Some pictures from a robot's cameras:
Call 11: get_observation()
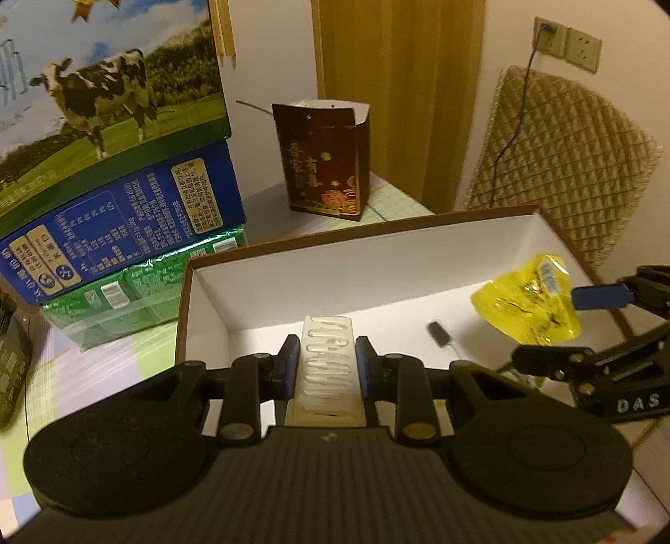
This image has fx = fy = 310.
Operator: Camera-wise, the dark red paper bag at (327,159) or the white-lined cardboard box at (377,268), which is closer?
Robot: The white-lined cardboard box, I think.
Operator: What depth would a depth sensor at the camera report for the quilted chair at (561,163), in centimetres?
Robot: The camera is 53.8 centimeters from the quilted chair at (561,163).
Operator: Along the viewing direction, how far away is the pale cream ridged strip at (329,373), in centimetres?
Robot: I'd estimate 11.4 centimeters.
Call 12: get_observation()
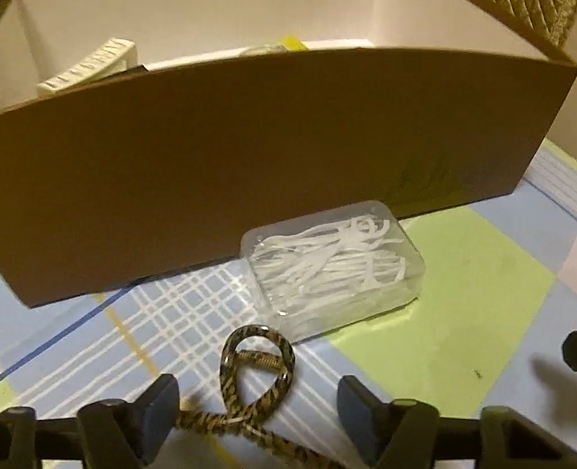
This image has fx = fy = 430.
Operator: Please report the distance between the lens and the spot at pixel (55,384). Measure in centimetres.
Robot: It's 18.0 centimeters away.
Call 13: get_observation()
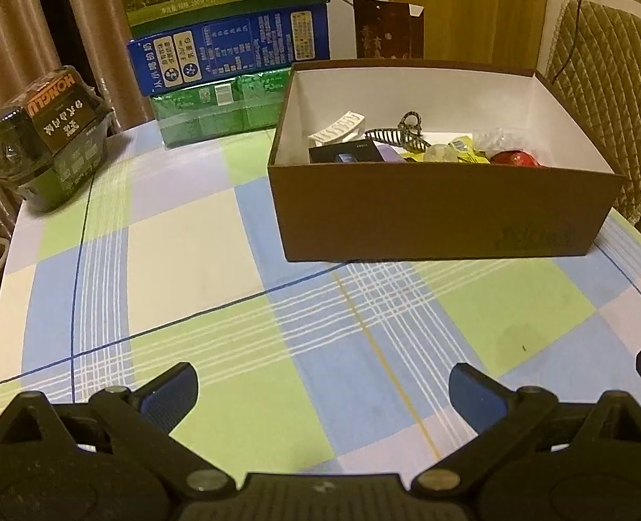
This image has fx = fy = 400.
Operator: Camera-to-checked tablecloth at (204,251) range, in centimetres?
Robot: It's roughly 43.1 centimeters from the lens.
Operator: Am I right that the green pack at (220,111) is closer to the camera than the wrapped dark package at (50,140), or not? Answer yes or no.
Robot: No
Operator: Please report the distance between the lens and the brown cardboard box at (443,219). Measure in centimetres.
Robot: It's 35.3 centimeters away.
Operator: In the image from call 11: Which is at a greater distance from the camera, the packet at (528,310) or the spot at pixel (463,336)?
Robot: The spot at pixel (463,336), by depth.
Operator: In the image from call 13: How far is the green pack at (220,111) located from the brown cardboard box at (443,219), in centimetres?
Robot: They're about 37.6 centimeters apart.
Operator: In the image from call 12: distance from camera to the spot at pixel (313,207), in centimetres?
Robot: The camera is 22.5 centimeters from the spot at pixel (313,207).
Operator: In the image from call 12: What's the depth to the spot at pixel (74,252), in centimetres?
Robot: Roughly 18.4 centimeters from the viewpoint.
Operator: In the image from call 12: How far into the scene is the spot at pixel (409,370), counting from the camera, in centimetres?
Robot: Approximately 20.2 centimeters.
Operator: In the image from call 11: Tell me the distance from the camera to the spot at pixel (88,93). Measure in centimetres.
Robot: 14.3 centimeters, roughly.
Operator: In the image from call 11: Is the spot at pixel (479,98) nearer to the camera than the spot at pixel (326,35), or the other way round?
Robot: The spot at pixel (326,35) is in front.
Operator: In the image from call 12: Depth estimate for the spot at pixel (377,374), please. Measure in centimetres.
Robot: Roughly 19.9 centimeters from the viewpoint.
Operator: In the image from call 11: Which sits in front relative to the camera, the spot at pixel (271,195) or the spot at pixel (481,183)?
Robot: Pretty sure it's the spot at pixel (271,195).
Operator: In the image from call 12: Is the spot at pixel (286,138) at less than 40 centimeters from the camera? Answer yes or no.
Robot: Yes
